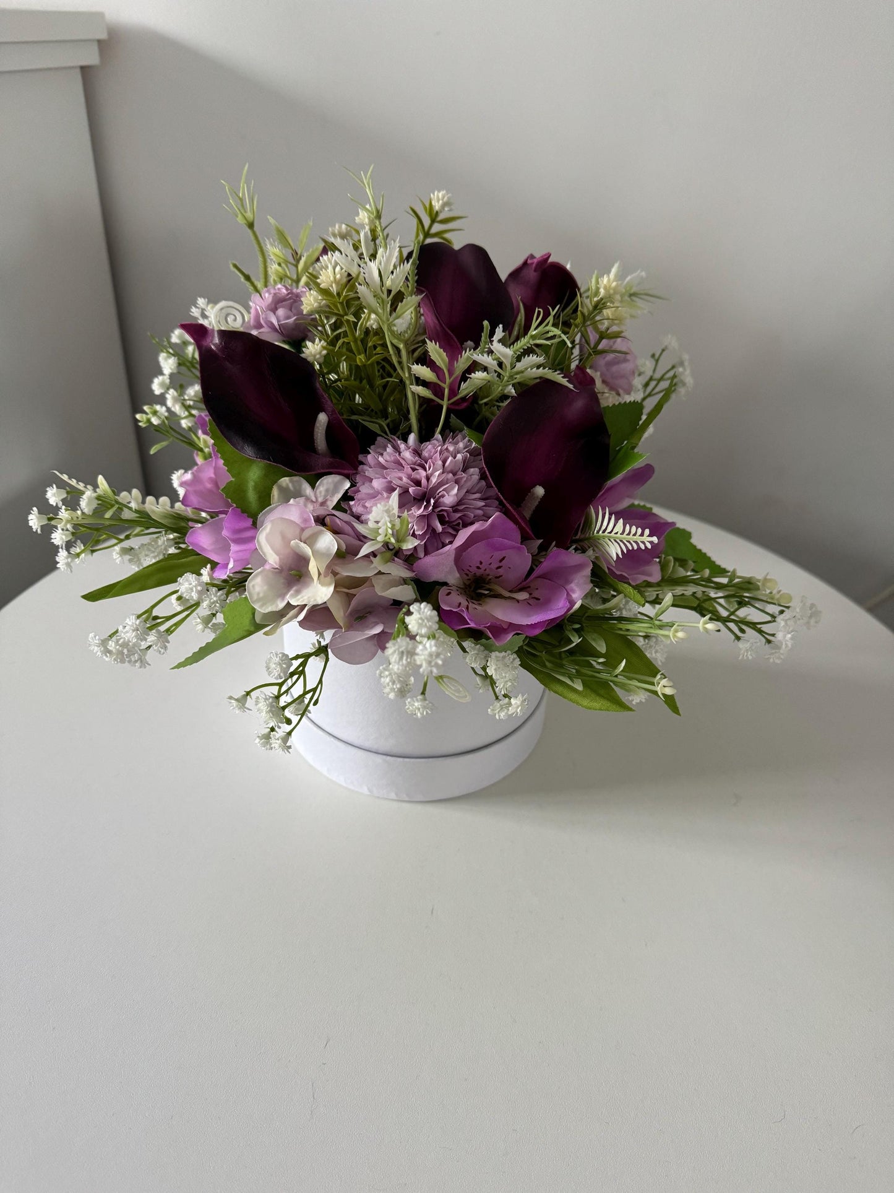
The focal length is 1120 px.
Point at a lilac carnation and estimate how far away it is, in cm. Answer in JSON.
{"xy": [427, 487], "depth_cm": 46.7}
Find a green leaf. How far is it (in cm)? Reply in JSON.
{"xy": [151, 575], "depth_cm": 52.9}
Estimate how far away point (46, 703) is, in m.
0.649
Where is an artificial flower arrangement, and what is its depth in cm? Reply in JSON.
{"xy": [411, 478], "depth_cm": 46.7}
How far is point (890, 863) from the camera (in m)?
0.585
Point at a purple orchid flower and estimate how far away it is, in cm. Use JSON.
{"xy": [503, 581], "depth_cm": 47.9}
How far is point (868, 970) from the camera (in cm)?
53.5
